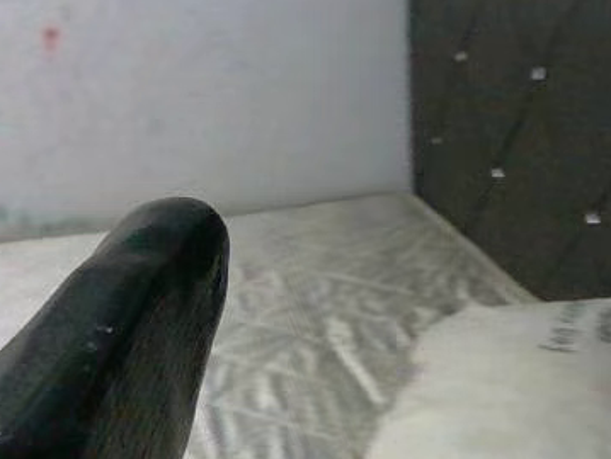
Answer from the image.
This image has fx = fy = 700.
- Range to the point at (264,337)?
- 99.6cm
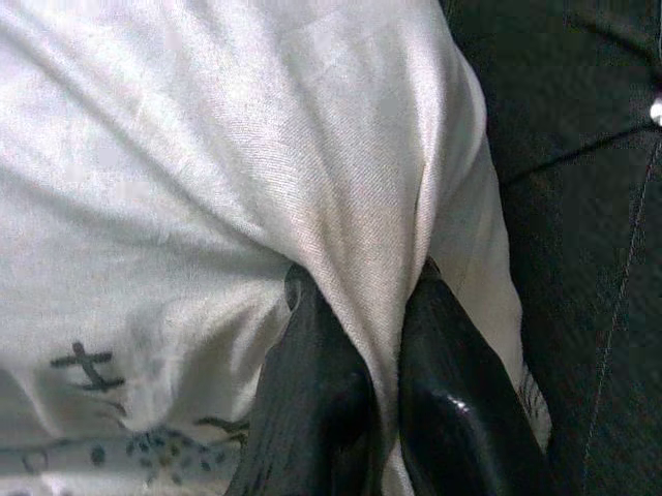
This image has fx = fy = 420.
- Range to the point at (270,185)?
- 7.6cm
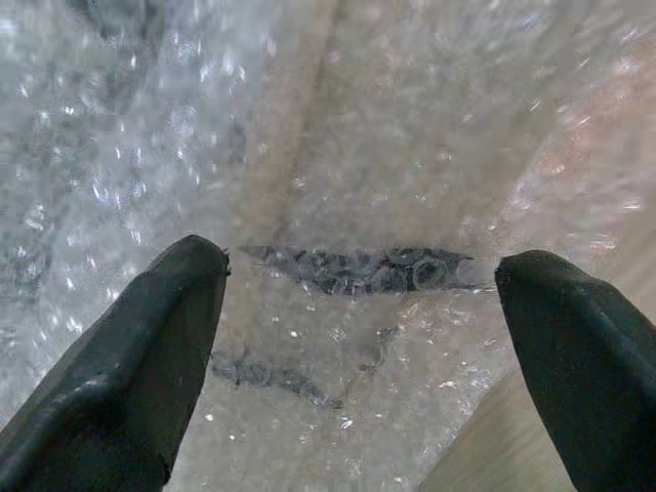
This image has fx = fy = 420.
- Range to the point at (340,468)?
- 17.0cm
